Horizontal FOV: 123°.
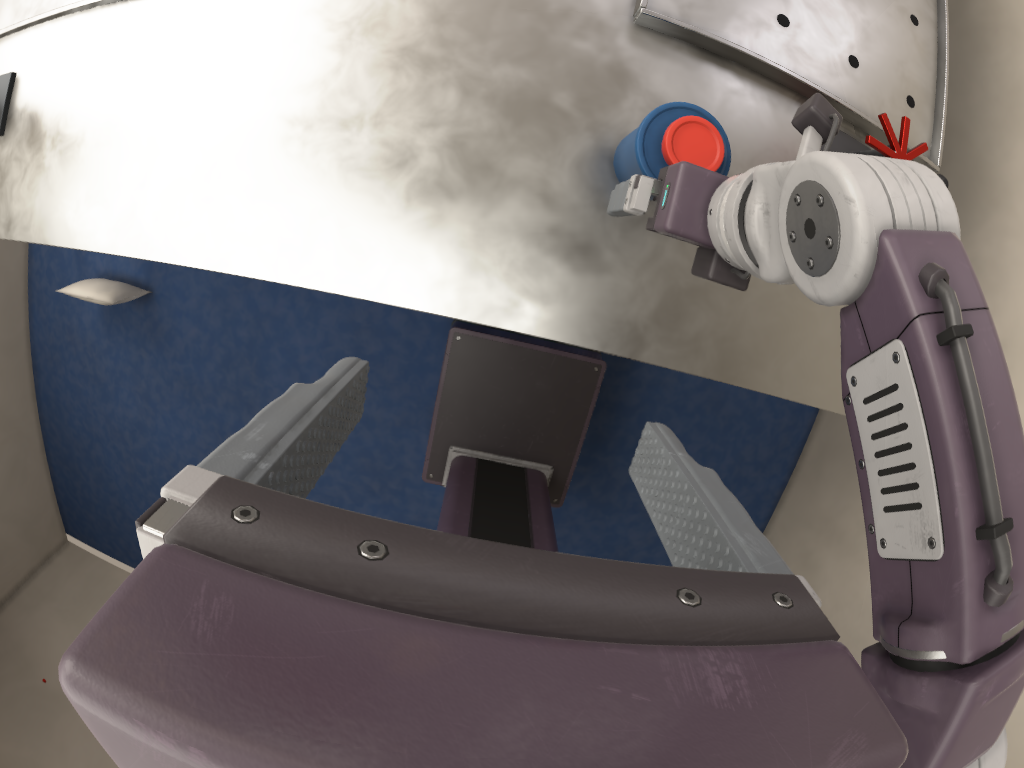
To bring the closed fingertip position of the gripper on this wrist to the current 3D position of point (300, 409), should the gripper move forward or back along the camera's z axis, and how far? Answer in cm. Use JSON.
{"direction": "back", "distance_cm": 6.3}

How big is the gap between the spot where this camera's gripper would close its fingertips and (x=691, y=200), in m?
0.187

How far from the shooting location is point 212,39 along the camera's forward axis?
0.417 meters

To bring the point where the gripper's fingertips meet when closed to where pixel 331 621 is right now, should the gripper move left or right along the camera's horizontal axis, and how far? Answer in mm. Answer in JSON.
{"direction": "left", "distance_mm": 18}

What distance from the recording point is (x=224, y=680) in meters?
0.036

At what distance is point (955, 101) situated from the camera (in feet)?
2.698

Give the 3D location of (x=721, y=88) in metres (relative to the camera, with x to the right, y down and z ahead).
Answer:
(0.252, -0.355, 0.458)

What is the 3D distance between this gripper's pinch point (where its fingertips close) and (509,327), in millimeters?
374

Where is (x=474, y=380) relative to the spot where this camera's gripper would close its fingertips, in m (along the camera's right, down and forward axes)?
(-0.088, -0.022, 0.971)

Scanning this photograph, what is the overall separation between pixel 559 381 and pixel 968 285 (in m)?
1.048

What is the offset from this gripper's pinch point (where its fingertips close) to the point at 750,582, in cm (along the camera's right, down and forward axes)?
(4.7, 2.3, -11.0)

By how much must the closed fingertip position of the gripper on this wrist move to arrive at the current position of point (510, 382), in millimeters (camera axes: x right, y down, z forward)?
(-1, -18, 974)

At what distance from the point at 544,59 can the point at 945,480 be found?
53.6 centimetres

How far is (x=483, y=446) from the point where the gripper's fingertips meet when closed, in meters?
1.040

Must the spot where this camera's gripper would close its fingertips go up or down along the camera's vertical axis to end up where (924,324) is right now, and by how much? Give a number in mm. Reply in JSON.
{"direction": "up", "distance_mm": 33}

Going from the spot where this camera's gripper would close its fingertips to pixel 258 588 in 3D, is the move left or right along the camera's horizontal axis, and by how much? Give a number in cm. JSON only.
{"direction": "left", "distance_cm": 2.9}

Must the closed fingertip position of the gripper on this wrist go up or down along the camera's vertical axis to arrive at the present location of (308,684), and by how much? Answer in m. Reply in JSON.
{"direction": "down", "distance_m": 0.017}

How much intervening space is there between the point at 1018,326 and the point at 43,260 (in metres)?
3.189

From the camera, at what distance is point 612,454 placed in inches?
58.96

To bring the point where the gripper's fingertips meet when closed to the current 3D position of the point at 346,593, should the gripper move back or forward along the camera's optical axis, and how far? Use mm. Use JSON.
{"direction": "back", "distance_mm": 130}
